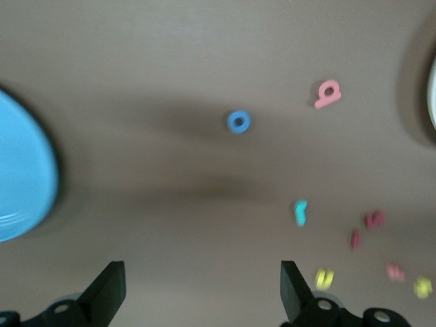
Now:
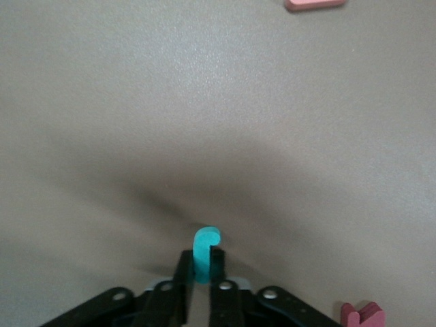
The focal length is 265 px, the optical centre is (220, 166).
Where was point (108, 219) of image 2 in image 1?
[259, 209]
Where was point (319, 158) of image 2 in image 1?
[341, 159]
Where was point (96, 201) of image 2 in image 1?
[253, 204]
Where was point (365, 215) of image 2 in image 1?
[367, 175]
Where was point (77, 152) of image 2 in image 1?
[242, 188]
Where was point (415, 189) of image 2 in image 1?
[387, 158]
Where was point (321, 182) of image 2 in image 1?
[344, 168]
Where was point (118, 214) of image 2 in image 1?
[263, 206]
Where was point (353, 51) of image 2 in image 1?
[347, 113]
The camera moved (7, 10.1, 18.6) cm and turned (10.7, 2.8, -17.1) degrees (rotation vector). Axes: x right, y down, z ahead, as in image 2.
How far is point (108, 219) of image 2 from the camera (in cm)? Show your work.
Same point in image 1: (259, 209)
Lens distortion: small
Corrected for the turn = (259, 209) rotated by (-10.7, -2.8, 17.1) degrees = (225, 269)
Disparity in x = 225 - 108 = 117 px
Pixels from centre = 225 - 220 = 5 px
Depth = (focal length * move right - pixels from centre * move ahead) / disparity = (265 * 7 - 5 * 18.6) / 117 = (1855 - 93) / 117 = 1762 / 117 = 15.1 cm
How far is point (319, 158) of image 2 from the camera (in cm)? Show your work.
Same point in image 1: (341, 159)
Lens distortion: small
Corrected for the turn = (341, 159) rotated by (-10.7, -2.8, 17.1) degrees = (318, 242)
Disparity in y = 242 - 158 = 84 px
Pixels from centre = 242 - 166 = 76 px
Depth = (focal length * move down - pixels from centre * move ahead) / disparity = (265 * 10.1 - 76 * 18.6) / 84 = (2676.5 - 1413.6) / 84 = 1262.9 / 84 = 15.0 cm
